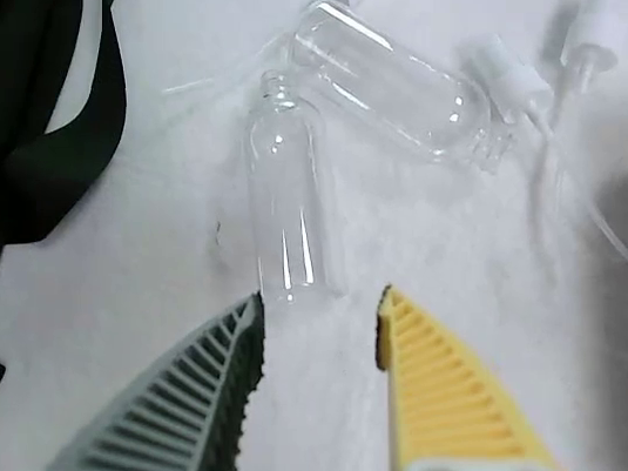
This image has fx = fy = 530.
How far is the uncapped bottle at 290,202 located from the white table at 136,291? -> 9 centimetres
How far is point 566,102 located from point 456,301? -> 10 centimetres
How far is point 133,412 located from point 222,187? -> 19 centimetres
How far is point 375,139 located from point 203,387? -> 19 centimetres
